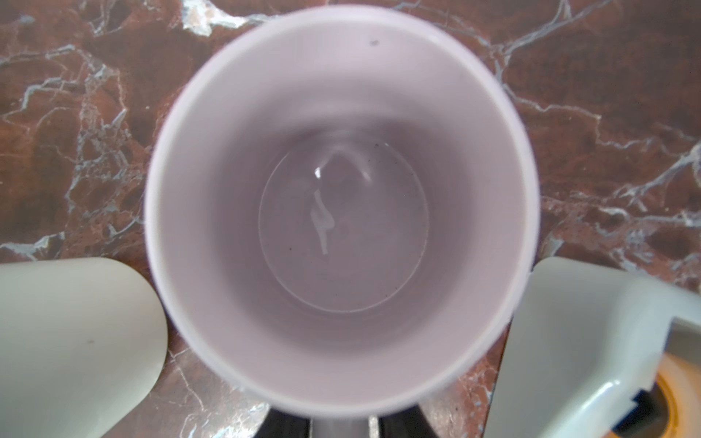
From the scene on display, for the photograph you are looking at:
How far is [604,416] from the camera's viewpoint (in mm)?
94

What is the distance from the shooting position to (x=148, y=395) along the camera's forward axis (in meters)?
0.14

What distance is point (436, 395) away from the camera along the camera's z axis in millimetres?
138

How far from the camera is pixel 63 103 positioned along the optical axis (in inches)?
5.84

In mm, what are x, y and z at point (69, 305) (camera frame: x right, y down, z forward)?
(-106, 31, 95)

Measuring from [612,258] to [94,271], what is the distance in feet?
0.90

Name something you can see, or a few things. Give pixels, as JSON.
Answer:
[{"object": "lilac mug", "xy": [341, 208]}]

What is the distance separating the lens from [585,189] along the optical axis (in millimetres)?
142

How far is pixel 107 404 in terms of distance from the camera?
10.2 cm

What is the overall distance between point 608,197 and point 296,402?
192 mm

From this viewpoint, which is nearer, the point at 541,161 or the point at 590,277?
the point at 590,277

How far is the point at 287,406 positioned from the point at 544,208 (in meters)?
0.16

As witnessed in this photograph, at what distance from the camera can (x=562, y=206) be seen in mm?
142

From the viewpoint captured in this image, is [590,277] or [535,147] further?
[535,147]

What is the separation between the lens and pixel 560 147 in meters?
0.14

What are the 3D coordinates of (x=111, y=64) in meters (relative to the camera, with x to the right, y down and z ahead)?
(-0.140, -0.089, 0.149)

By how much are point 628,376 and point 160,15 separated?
0.28m

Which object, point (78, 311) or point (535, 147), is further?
point (535, 147)
